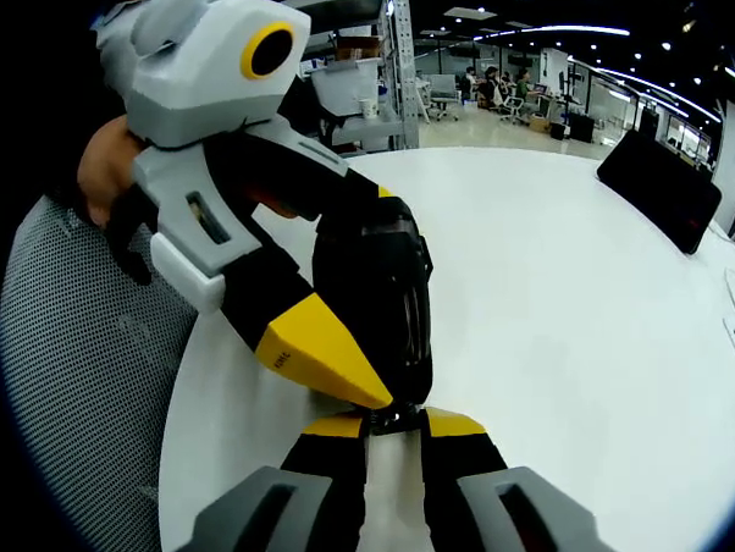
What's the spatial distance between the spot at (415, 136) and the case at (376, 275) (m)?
0.872

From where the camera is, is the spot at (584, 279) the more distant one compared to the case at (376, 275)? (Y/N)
Y.

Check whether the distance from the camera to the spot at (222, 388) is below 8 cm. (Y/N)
N.

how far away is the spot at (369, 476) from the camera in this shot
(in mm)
98

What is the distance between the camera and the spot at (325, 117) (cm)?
86.3

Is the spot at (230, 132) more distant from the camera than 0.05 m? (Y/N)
Y.

